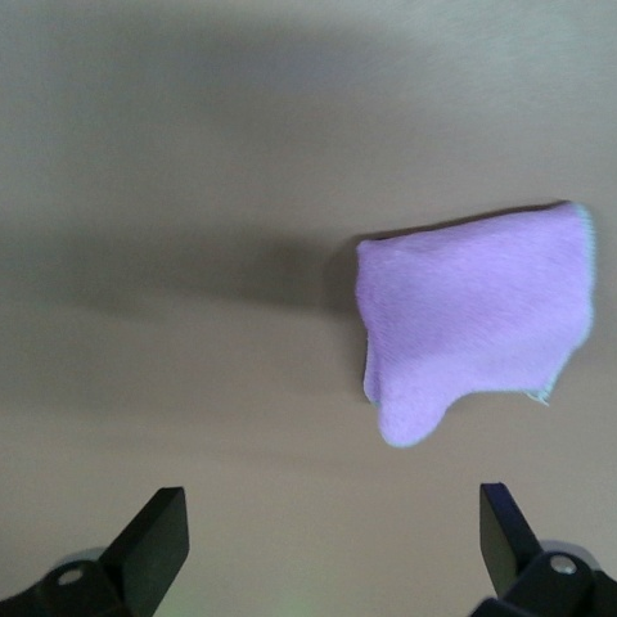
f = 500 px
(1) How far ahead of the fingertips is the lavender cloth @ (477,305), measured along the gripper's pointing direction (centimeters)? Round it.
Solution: It's 9 cm.
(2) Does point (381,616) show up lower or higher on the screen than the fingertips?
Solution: Point (381,616) is lower in the image.
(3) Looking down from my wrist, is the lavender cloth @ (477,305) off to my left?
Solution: No.
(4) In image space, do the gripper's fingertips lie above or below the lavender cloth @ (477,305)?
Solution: The gripper's fingertips appear below the lavender cloth @ (477,305) in the image.
